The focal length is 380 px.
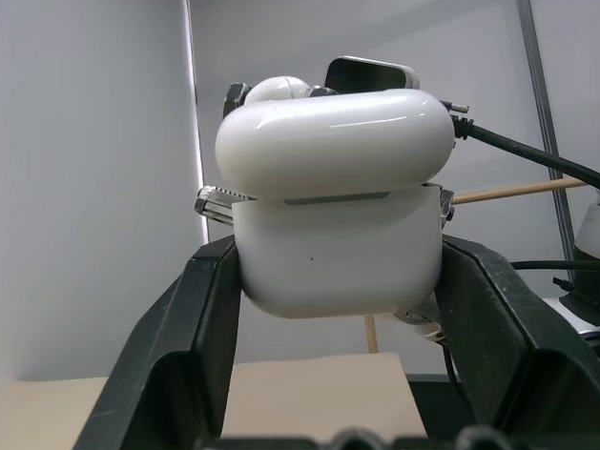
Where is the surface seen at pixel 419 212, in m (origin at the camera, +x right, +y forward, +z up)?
(0.026, 0.083, 0.003)

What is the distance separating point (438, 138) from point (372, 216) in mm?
21

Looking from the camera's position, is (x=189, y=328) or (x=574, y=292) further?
(x=574, y=292)

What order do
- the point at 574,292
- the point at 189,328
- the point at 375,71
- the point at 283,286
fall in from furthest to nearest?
1. the point at 574,292
2. the point at 375,71
3. the point at 283,286
4. the point at 189,328

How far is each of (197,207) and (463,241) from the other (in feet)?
0.329

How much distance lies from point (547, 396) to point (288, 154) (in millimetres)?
61

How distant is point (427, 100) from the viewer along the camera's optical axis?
2.92 inches

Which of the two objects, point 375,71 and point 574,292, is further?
point 574,292

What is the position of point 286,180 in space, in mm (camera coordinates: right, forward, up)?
(-3, 76, 9)

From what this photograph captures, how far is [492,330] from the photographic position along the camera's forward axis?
0.067m

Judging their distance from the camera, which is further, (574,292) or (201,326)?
(574,292)

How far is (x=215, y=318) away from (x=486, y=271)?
5.3 centimetres

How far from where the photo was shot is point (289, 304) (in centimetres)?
8.7

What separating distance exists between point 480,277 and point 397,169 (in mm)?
27

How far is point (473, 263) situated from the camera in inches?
3.02

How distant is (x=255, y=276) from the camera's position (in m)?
0.088

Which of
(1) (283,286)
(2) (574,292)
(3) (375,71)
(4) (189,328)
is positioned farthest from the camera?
(2) (574,292)

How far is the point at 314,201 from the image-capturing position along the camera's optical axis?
0.084m

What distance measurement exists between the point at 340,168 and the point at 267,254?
0.087 ft

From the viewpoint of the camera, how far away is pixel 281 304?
87 mm

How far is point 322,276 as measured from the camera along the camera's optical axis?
0.086 m

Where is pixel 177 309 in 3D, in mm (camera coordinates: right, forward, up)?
(-21, 66, -15)

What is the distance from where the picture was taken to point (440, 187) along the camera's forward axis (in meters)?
0.085
